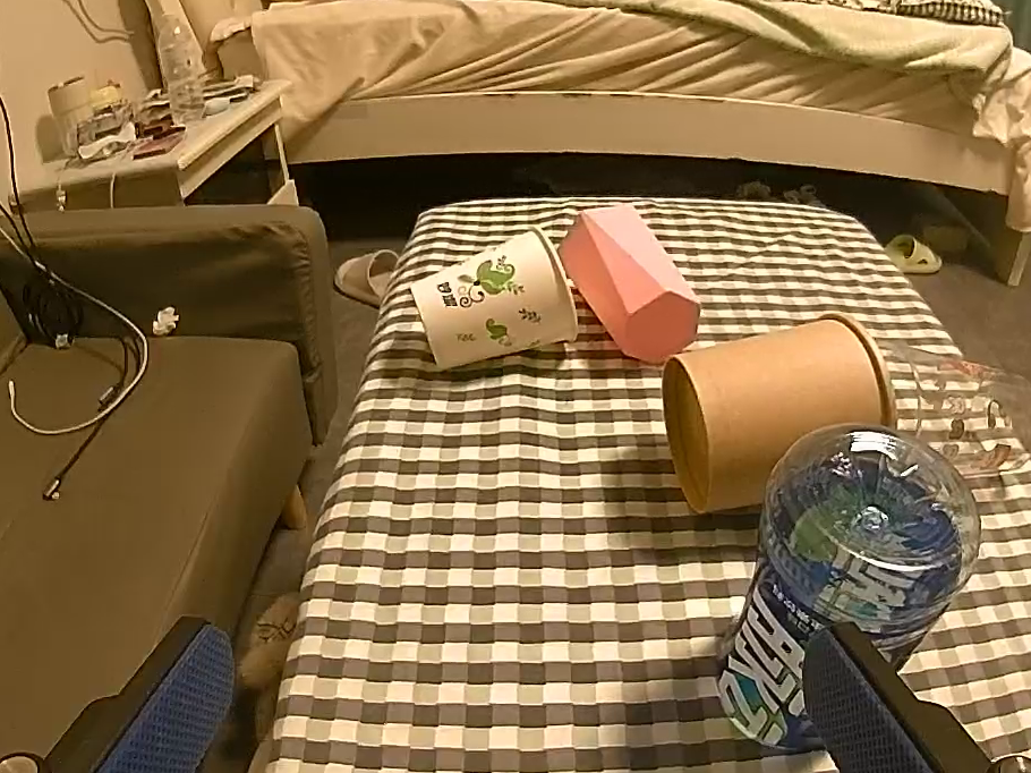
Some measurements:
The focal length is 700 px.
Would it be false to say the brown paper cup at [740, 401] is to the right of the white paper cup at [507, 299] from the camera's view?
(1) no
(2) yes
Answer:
1
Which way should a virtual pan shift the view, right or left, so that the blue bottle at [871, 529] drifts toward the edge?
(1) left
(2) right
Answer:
1
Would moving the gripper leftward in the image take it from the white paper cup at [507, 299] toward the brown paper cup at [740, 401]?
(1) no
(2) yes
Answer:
1
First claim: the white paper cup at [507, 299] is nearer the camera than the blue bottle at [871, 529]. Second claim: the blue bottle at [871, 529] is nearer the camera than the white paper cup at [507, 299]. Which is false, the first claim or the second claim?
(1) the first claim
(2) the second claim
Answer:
1
